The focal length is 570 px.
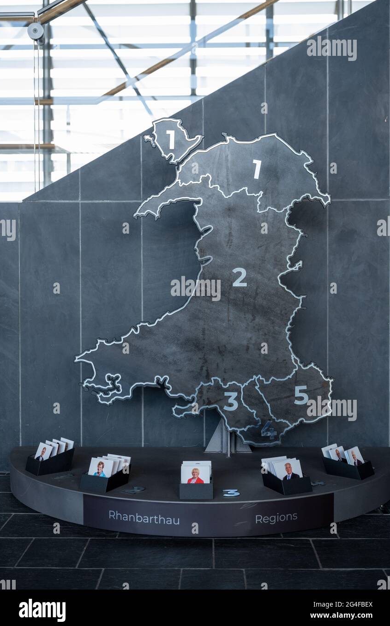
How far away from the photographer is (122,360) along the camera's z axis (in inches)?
191

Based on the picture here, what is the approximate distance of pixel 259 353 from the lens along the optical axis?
4.82 meters

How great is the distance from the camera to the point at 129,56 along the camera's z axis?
17.5 ft

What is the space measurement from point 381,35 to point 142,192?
8.92ft

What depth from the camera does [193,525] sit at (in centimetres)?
401

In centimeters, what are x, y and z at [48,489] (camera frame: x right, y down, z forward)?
(-113, 136, 440)

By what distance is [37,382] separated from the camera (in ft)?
18.2

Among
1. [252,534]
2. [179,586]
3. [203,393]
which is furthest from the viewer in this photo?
[203,393]

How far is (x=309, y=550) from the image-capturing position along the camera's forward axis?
12.6ft

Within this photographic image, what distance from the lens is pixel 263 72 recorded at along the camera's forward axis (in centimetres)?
539

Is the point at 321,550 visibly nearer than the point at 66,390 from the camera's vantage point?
Yes

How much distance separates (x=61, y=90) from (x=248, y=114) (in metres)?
1.78

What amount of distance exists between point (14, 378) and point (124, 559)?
246 cm

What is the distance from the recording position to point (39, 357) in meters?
5.55

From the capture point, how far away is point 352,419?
18.2 feet

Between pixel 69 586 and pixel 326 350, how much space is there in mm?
3172

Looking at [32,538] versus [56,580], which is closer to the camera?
[56,580]

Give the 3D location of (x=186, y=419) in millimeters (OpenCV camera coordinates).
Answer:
(-81, 1039, 5556)

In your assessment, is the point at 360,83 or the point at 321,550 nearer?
the point at 321,550

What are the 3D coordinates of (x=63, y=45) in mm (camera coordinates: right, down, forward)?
(-1240, -2509, 5349)

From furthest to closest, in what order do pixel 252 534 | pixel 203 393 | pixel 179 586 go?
pixel 203 393
pixel 252 534
pixel 179 586

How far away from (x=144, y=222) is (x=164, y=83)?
1311 mm

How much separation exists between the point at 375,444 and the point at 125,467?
256cm
